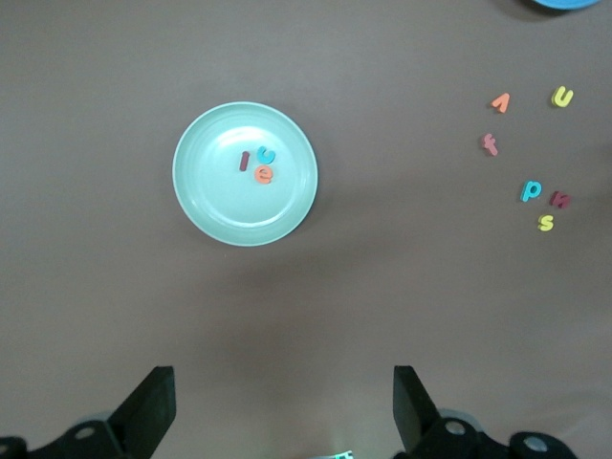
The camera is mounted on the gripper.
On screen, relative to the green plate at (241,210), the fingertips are lower.
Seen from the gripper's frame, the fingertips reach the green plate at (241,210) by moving 9 cm to the left, 6 cm up and 38 cm forward.
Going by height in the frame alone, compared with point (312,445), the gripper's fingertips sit higher.
